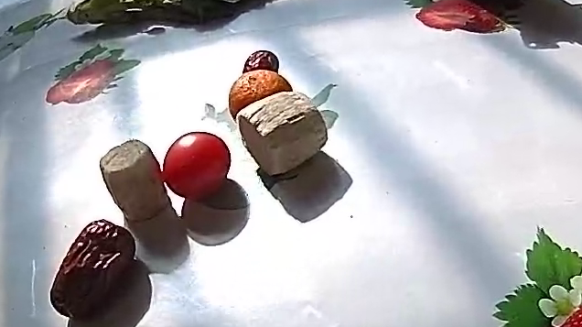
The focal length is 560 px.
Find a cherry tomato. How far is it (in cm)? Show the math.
Pixel: (196, 163)
Endpoints: (179, 196), (214, 135)
Span in the image = sqrt((214 - 179)^2 + (196 - 135)^2) = 70 px
True span: about 3.2 cm
Distance = focal length * true span / span in the image = 560 * 3.2 / 70 = 25.6 cm
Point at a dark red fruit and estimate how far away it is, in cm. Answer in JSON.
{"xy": [260, 62], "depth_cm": 29.9}
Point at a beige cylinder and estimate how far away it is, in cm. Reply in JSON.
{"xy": [136, 181], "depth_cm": 24.6}
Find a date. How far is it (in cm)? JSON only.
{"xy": [93, 268], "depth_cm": 22.1}
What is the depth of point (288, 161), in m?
0.247
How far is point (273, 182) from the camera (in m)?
0.256
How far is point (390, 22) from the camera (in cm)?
32.9
